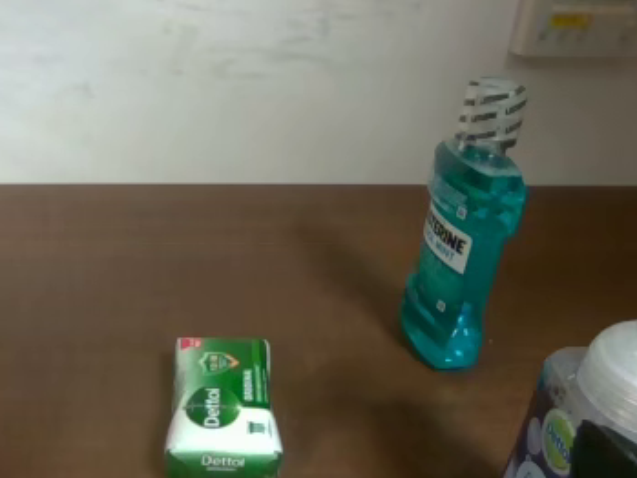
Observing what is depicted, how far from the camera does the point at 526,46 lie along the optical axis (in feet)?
2.029

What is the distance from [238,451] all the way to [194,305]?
16.3 cm

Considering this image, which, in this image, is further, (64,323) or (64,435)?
(64,323)

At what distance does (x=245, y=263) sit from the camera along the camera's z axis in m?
0.486

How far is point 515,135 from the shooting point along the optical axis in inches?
13.76

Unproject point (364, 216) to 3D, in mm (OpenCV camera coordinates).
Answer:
(43, -22, 590)

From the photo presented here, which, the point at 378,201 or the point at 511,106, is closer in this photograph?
the point at 511,106

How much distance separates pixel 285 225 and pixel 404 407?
0.795 feet

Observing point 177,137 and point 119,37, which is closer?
point 119,37

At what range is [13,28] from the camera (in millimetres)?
511

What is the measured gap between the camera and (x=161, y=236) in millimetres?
513

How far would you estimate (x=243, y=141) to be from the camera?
0.610m

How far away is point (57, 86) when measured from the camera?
1.781 ft

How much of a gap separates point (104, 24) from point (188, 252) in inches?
9.07

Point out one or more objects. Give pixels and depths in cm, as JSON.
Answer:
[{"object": "green soap packet", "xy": [223, 407], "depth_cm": 29.5}, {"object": "teal mouthwash bottle", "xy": [460, 236], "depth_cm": 36.3}]

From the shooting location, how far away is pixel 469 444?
1.110 ft

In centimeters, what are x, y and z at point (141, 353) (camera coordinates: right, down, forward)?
(-11.5, 7.4, 37.1)

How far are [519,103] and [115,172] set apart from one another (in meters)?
0.414
